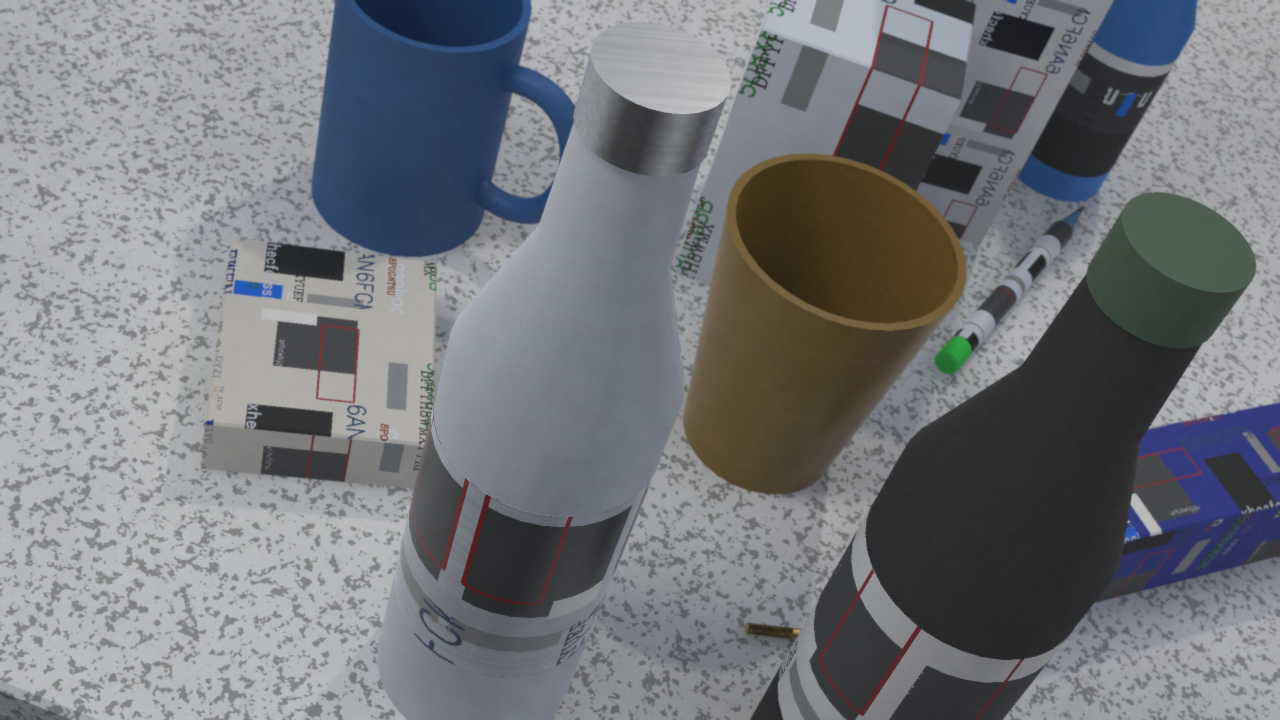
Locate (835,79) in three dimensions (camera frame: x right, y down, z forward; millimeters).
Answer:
(68, -97, 562)

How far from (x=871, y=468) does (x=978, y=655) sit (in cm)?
19.7

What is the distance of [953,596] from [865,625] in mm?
35

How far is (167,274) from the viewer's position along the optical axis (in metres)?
0.575

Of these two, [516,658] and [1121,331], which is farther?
[516,658]

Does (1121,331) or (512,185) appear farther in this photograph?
(512,185)

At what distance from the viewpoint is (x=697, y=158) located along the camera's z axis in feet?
1.118

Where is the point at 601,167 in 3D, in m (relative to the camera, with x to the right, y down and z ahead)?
(-0.008, -0.040, 0.340)

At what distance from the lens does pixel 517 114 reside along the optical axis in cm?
68.2

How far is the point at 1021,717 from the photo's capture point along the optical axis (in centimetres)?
53.5

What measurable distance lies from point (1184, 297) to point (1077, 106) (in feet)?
1.283

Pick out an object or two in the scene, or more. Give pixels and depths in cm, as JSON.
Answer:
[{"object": "bottle", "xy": [1016, 493], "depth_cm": 37.4}, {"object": "mug", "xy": [424, 121], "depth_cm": 56.2}]

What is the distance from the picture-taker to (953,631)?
0.397m

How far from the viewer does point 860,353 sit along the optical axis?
506 millimetres

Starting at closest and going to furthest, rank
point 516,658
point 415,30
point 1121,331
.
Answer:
point 1121,331
point 516,658
point 415,30

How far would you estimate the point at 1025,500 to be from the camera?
1.225 ft

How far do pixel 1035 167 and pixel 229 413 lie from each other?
39.2 centimetres

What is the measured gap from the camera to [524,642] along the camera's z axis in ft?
1.440
